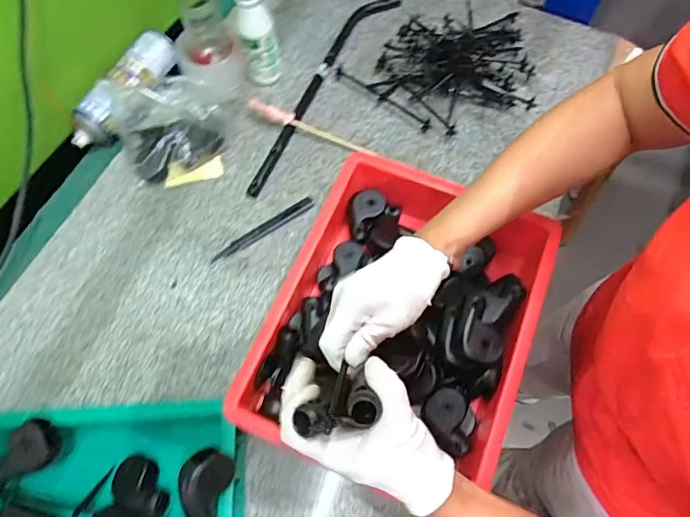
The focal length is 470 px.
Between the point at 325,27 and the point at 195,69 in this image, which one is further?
the point at 325,27

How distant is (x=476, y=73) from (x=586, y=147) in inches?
13.73

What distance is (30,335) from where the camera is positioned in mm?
565

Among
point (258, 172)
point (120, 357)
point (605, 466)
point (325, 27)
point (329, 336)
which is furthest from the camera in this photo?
point (325, 27)

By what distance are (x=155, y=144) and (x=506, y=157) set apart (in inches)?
17.86

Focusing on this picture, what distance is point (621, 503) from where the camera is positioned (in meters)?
0.452

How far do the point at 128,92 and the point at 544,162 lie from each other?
498 millimetres

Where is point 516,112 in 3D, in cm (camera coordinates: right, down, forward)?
(24.8, -21.1, 67.2)

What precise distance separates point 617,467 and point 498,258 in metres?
0.264

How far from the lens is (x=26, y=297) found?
1.919ft

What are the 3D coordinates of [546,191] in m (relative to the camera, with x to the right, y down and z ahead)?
(0.167, -0.056, 0.385)

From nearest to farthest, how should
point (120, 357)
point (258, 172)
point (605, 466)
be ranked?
point (605, 466) → point (120, 357) → point (258, 172)

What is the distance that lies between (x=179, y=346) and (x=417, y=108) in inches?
18.15

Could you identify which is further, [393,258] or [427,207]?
[427,207]

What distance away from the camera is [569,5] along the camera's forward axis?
55.33 inches

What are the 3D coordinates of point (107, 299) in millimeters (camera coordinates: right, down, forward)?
(-297, 51, 584)

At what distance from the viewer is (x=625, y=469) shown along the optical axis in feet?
1.354

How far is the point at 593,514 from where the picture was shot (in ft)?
1.806

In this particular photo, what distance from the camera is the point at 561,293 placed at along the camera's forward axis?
1381mm

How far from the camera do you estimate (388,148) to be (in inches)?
26.29

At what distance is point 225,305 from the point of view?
0.584m

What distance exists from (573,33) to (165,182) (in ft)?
2.143

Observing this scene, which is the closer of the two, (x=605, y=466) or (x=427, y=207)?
(x=605, y=466)
